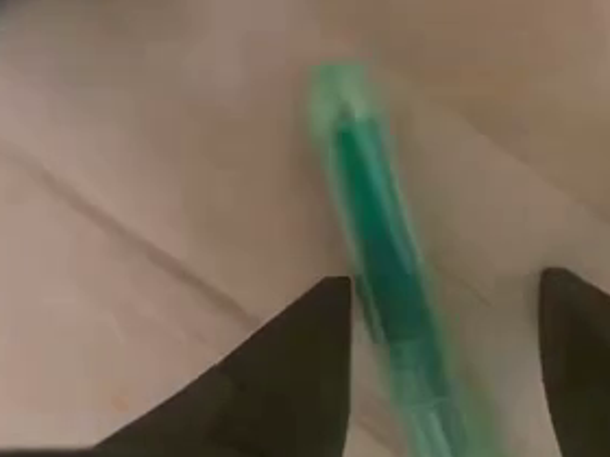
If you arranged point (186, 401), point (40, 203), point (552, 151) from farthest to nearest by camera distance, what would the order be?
point (40, 203) > point (552, 151) > point (186, 401)

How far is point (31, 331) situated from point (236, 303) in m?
0.04

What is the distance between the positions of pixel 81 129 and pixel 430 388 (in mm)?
70

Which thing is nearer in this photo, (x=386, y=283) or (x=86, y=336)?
(x=386, y=283)

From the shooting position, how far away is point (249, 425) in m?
0.06

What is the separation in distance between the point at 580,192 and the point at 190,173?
6.0 centimetres

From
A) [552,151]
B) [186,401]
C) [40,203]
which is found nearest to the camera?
[186,401]

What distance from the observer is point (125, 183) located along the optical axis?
11.7cm

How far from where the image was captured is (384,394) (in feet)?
0.40

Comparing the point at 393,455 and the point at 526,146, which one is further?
the point at 393,455

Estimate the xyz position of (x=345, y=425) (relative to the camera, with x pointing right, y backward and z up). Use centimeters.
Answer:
(0.6, -9.6, -2.6)

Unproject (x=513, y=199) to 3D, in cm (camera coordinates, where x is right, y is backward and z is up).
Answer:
(3.2, -10.4, 0.4)

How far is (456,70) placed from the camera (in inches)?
3.91

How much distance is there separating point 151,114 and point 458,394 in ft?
0.22

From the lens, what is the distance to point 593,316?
0.09 metres

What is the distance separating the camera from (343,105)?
0.10 m

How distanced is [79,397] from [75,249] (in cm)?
3.0

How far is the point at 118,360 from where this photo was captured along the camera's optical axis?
0.13m

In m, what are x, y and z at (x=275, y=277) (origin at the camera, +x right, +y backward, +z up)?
(-0.004, -0.117, -0.008)

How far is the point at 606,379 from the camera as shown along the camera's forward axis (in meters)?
0.08

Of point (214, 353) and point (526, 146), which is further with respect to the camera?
point (214, 353)

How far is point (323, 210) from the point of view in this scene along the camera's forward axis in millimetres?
111

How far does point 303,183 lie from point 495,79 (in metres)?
0.03
